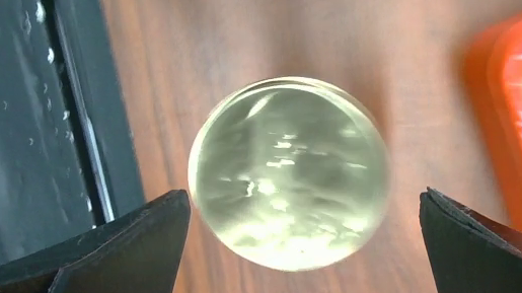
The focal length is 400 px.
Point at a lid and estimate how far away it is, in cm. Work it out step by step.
Position in the image: (290, 169)
Edges: (189, 174), (387, 174)
Size in the image = 387 - 189 = 198 px
Actual size ≈ 7.7 cm
Depth = focal length * actual size / size in the image = 400 * 7.7 / 198 = 15.6 cm
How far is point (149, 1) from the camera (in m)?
0.215
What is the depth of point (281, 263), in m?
0.159
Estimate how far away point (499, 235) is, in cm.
9.5
